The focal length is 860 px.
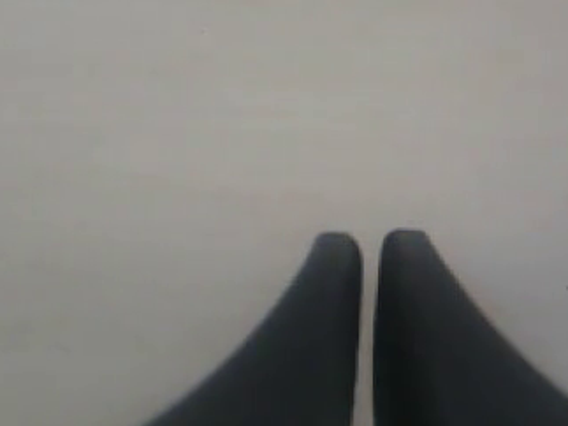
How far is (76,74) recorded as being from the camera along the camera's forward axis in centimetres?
50.0

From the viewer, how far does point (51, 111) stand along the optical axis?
0.471 metres

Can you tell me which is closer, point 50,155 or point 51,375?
point 51,375

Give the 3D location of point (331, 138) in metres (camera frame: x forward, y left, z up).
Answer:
(0.456, -0.025, 0.039)

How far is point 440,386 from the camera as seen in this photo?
0.078 meters

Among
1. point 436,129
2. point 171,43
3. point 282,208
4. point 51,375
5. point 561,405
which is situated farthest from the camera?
point 171,43

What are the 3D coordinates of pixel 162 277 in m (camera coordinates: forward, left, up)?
(0.377, 0.050, -0.026)

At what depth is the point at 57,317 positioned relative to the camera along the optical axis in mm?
361

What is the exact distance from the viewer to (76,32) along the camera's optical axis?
538 millimetres

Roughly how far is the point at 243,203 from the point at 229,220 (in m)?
0.014

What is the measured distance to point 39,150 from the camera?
445mm

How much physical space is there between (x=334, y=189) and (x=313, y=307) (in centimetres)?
33.0

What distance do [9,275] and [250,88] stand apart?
0.568ft

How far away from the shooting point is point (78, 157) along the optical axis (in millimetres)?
440

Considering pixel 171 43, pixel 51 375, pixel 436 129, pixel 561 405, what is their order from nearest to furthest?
pixel 561 405
pixel 51 375
pixel 436 129
pixel 171 43

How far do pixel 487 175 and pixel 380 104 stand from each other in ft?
0.265

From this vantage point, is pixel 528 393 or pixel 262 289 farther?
pixel 262 289

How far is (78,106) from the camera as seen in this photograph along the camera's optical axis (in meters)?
0.475

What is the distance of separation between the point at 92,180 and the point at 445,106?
0.194m

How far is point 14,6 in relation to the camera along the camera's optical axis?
56.3cm

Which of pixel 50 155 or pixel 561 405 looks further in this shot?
pixel 50 155

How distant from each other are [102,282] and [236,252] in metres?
0.056

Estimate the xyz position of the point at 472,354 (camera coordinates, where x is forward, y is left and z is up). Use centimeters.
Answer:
(8.4, -1.8, -1.4)
